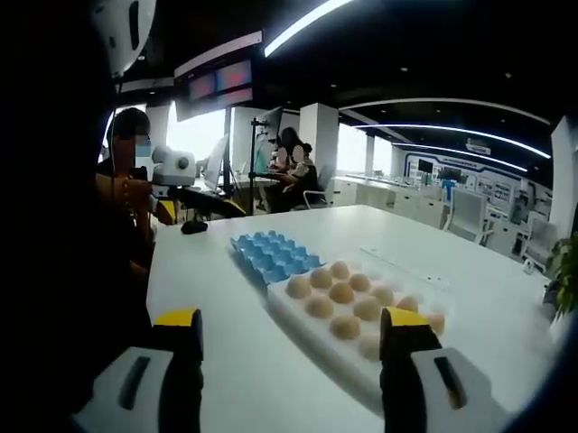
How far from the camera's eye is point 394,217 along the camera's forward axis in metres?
0.952

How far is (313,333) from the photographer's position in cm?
21.7

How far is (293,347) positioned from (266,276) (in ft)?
0.514

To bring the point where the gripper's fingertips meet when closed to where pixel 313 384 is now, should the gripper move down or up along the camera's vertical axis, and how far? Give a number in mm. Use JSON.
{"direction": "down", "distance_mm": 136}

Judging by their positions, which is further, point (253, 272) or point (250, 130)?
point (250, 130)

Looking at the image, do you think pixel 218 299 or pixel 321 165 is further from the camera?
pixel 321 165

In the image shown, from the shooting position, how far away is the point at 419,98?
2.627 m

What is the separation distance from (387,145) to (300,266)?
24.394 feet

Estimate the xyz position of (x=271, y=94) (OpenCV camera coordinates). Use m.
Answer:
(-0.497, -3.040, 3.753)

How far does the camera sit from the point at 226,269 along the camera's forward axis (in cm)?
39.9

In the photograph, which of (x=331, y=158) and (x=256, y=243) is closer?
(x=256, y=243)

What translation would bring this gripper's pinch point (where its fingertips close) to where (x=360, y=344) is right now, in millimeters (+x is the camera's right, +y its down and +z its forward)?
(75, 99, 64)

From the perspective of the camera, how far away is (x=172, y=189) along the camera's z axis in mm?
283

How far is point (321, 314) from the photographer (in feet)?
0.804

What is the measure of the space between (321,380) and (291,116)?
561.7 cm

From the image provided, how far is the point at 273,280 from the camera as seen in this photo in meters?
0.345

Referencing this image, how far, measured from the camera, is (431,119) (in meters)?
3.458

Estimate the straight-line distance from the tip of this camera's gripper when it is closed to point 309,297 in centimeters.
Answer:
17.5

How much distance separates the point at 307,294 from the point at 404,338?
0.238 m

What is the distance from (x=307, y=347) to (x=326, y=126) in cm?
483.5

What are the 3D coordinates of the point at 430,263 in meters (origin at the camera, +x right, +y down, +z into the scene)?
(0.413, 0.125, 0.449)

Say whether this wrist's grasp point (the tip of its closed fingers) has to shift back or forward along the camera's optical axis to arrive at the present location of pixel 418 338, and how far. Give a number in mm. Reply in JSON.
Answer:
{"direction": "back", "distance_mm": 69}

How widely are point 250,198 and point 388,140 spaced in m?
6.355

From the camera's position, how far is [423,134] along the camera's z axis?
4863 mm

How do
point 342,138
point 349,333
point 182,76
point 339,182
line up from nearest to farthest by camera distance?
1. point 349,333
2. point 182,76
3. point 339,182
4. point 342,138

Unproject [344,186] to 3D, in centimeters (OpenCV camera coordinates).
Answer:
(98.5, -67.6, 345.2)

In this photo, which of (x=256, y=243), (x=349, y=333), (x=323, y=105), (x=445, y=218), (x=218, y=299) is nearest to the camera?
(x=349, y=333)
